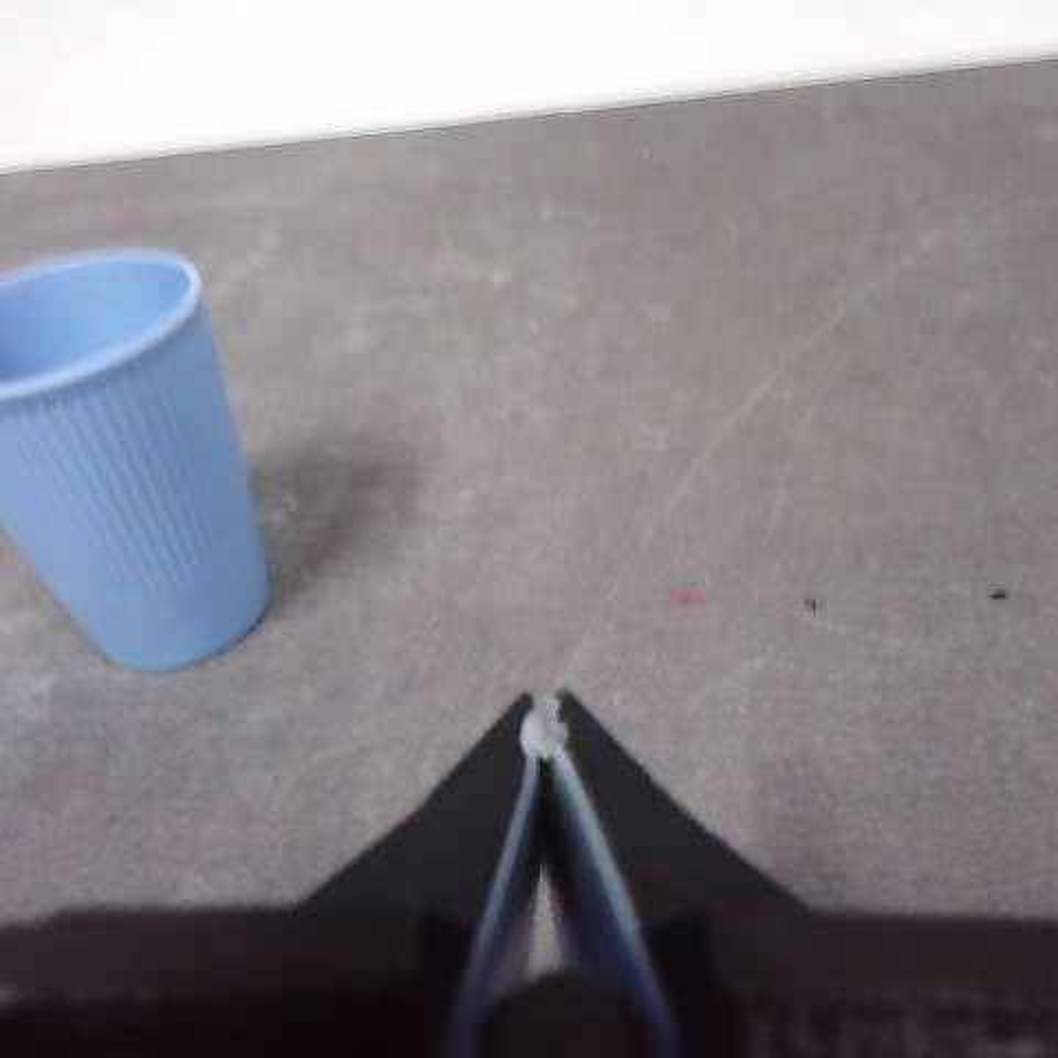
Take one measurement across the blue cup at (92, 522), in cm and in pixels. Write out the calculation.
Real size ≈ 12.4 cm
Edge pixels: (31, 267), (128, 667)
Apparent size = sqrt((128 - 31)^2 + (667 - 267)^2) = 412 px
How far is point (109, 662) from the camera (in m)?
0.318
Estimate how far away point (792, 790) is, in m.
0.246
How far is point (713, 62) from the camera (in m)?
0.679
